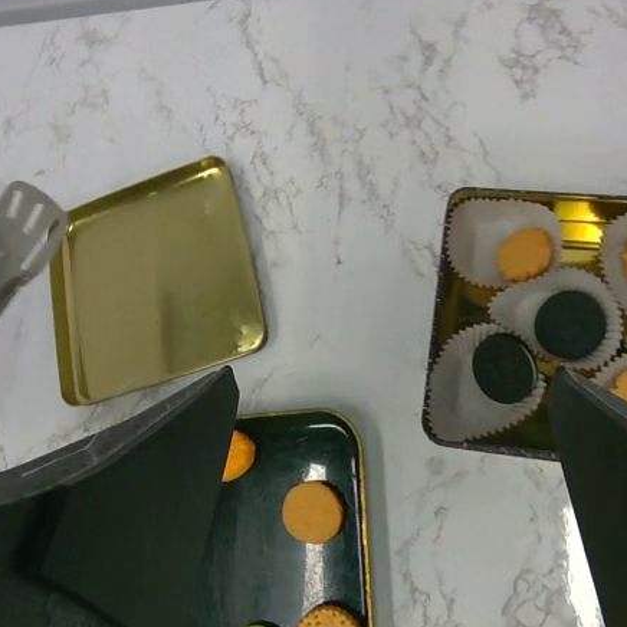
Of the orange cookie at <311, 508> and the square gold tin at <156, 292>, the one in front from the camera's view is the orange cookie.
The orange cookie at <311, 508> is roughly 0.044 m across.
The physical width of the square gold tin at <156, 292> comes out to 0.175 m.
